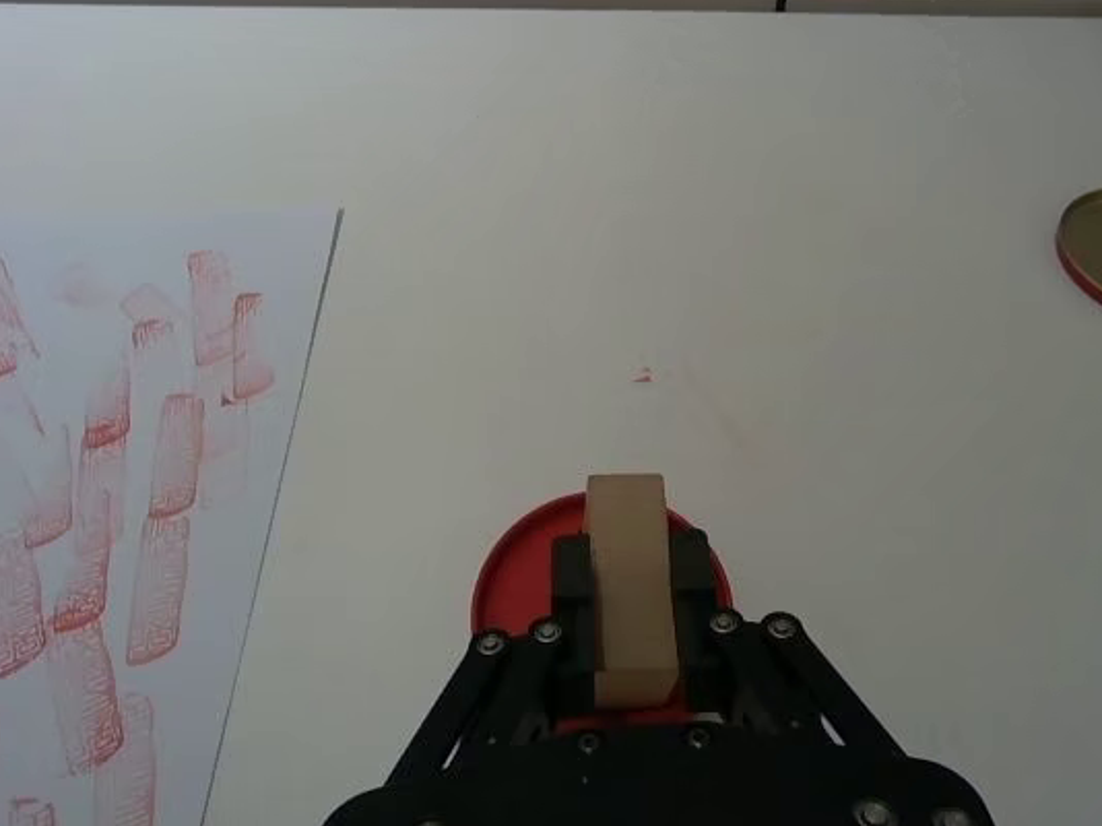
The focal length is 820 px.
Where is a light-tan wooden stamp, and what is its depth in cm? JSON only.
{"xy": [630, 585], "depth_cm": 16.3}
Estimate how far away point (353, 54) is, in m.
0.35
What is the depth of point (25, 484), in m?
0.23
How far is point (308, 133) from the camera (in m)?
0.32
